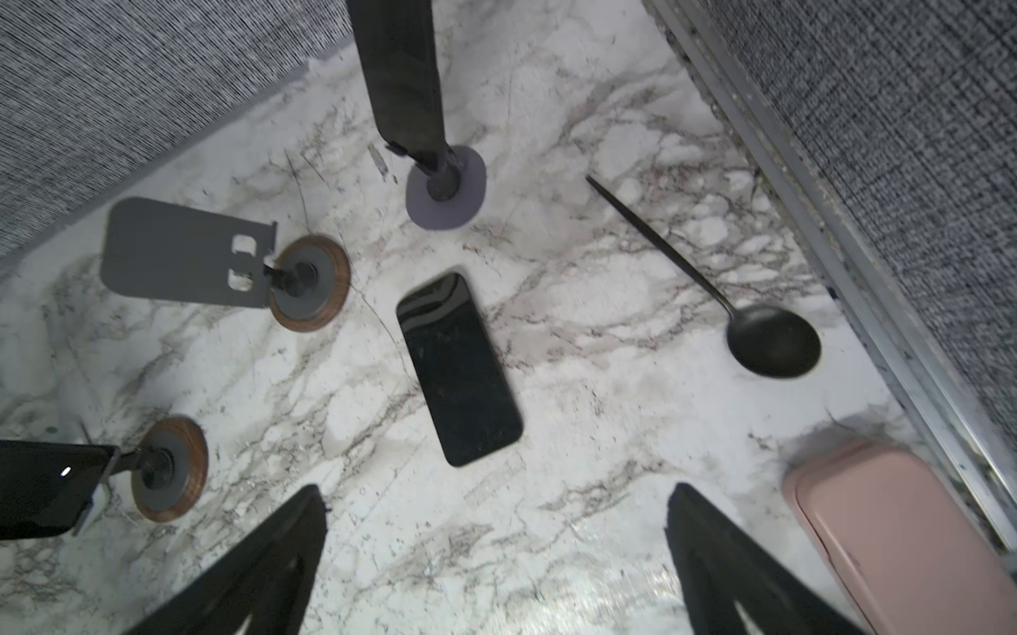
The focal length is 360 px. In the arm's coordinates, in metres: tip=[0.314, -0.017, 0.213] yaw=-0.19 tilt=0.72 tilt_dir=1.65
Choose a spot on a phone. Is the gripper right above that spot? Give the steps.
Phone: pixel (478, 424)
Spot straight below the gripper: (546, 427)
Error right in the image: about -0.054 m
Error up in the image: about 0.002 m
Image right, in the arm's axes = (cos(yaw), sin(yaw)) = (cos(-0.19), sin(-0.19)) = (0.982, -0.189)
Image up, in the arm's axes = (-sin(yaw), cos(yaw)) = (0.189, 0.982)
Move = error right * image right + error up * image up = -0.054 * (0.982, -0.189) + 0.002 * (0.189, 0.982) = (-0.053, 0.012) m
Target = tip + move = (0.314, -0.017) + (-0.053, 0.012) = (0.261, -0.005) m
Distance to move = sqrt((-0.053)^2 + 0.012^2) = 0.054 m
Lined up (within 0.02 m)? 0.054 >= 0.02, so no
